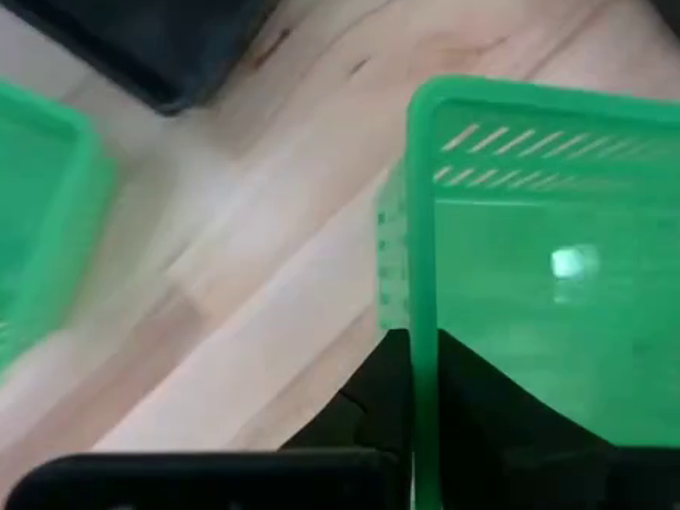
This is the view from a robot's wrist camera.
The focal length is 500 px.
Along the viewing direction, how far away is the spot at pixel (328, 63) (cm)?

24.6 cm

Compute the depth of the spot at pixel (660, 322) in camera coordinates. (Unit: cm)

18.0 cm

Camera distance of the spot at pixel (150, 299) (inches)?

9.8 in

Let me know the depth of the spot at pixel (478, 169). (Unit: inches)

5.8 in

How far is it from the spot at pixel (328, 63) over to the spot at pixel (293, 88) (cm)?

2.1 cm

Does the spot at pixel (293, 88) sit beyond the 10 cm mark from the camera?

yes

